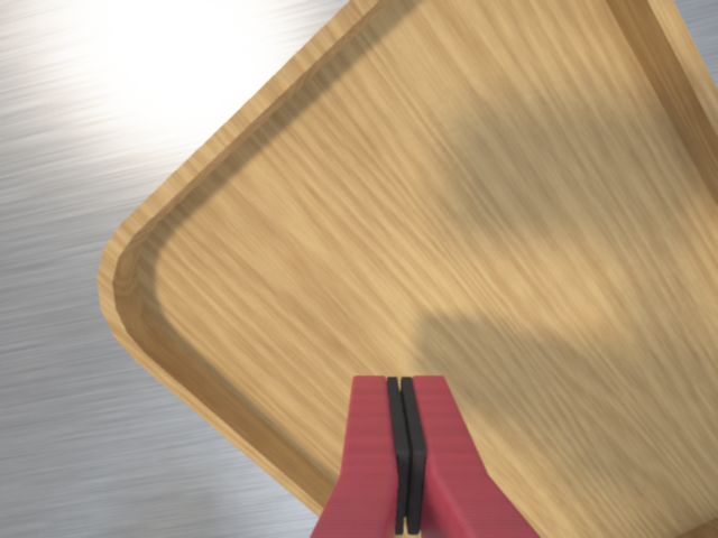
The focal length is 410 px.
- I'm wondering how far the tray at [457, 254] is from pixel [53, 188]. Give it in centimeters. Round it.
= 13
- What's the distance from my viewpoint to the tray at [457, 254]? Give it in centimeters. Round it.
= 13
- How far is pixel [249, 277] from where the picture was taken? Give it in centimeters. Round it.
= 13
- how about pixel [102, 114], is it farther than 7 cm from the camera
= yes
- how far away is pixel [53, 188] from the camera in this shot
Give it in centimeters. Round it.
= 13
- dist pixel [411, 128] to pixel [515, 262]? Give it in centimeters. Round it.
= 5
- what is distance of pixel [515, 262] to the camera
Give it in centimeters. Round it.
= 13
